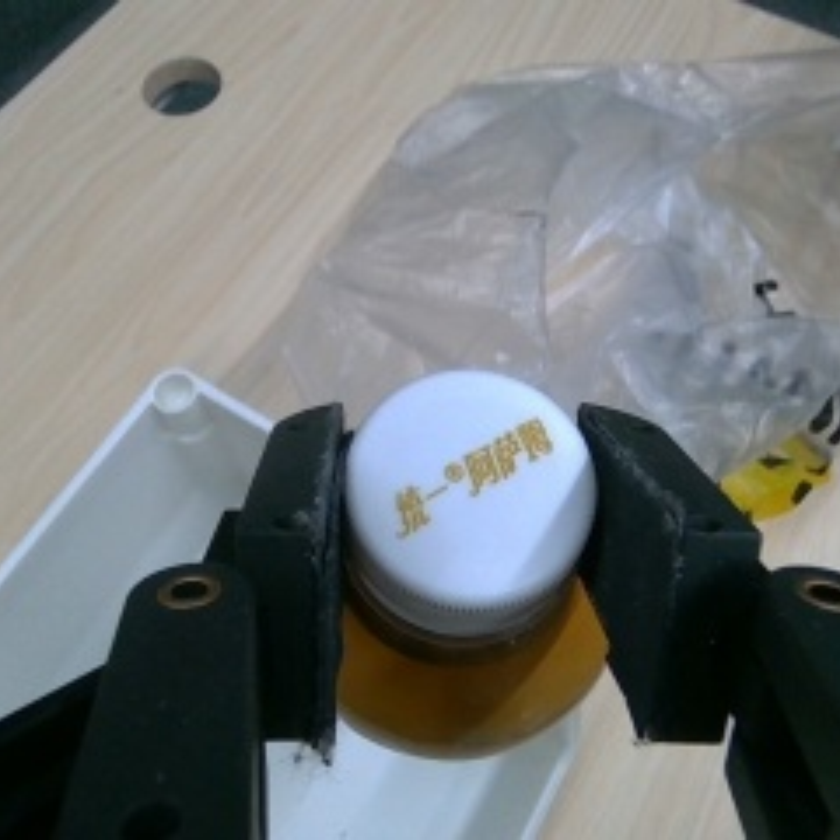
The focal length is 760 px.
**Question:** For the white tray located at (124, 526) to end up horizontally centred in the image, which way sideways does it need to move?
**Answer:** Right.

**Question:** quick one: does the white tray located at (124, 526) move right or left to get to the white printed cap located at (470, 481)?
**Answer:** Right.

**Question:** In the image, does the white printed cap located at (470, 481) appear up or down from the bottle?
**Answer:** Up.

**Question:** in the frame, does the bottle sit left or right of the white tray located at (124, 526)?
**Answer:** Right.

**Question:** Answer farther or closer: relative to the camera, which way must the white printed cap located at (470, 481) move to reach the white tray located at (124, 526)?
**Answer:** Farther.

